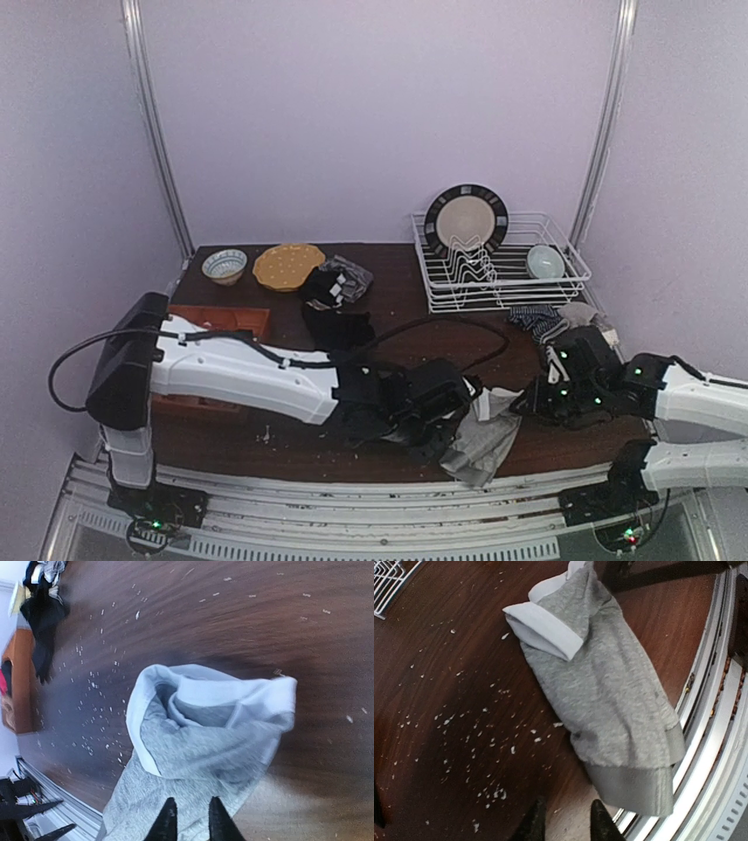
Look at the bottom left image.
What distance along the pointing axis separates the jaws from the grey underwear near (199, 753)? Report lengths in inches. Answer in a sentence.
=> The along-axis distance from the fingertips to the grey underwear near (199, 753) works out to 1.1 in.
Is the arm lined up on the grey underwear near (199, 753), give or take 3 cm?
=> Yes.
